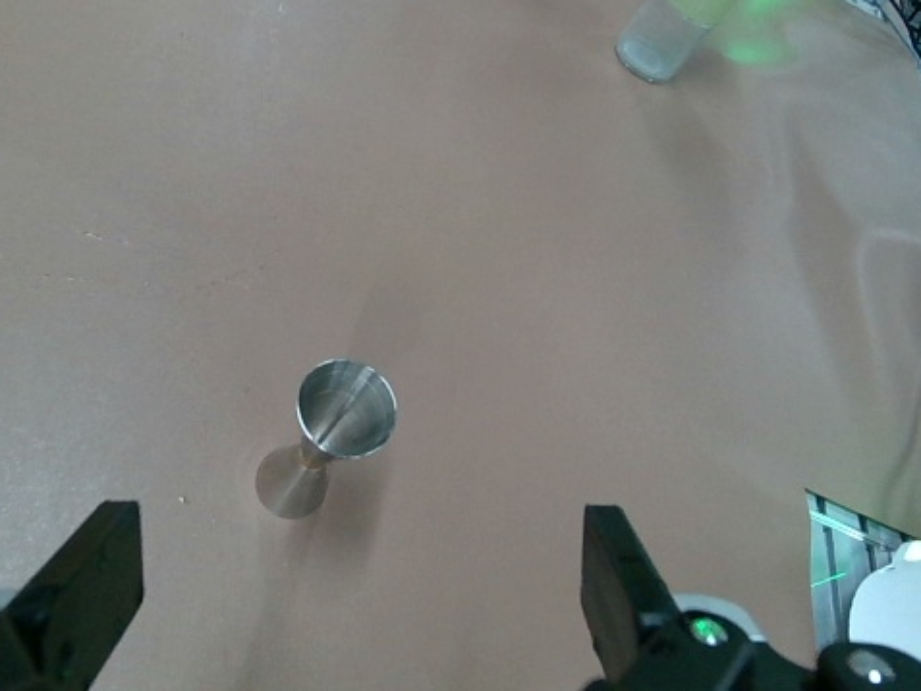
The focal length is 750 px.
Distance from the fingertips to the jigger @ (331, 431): 7.8 inches.
